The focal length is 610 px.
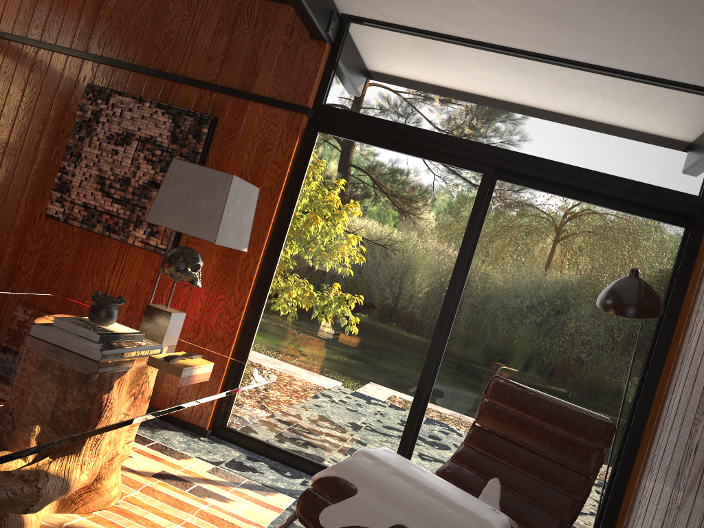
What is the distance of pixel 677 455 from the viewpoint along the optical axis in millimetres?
2489

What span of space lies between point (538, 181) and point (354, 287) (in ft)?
3.81

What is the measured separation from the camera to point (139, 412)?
157 centimetres

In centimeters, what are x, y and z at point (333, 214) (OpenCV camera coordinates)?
(-10, -29, 350)

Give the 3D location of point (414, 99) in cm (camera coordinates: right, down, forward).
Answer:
(36, -93, 345)

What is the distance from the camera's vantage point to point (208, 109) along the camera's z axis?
364 cm

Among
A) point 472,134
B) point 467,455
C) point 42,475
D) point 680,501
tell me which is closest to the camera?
point 42,475

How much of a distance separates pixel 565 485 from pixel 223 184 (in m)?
1.81

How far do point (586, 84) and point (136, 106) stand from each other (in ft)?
8.49

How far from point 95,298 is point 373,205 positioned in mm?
1737

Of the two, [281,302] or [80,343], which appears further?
[281,302]

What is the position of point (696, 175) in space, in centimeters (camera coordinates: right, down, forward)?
(175, -45, 309)

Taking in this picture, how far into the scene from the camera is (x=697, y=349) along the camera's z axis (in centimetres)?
263

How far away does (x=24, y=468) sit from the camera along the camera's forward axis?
76.3 inches

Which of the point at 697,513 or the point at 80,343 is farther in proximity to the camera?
the point at 697,513

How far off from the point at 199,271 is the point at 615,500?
2.32m

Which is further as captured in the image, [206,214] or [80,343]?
[206,214]

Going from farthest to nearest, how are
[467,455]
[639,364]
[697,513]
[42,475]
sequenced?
[639,364] > [467,455] > [697,513] > [42,475]

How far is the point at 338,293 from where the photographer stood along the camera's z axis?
136 inches

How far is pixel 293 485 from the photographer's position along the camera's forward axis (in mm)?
3164

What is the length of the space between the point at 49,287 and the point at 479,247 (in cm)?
263

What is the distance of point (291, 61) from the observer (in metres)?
3.55

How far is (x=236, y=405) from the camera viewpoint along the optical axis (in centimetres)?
353
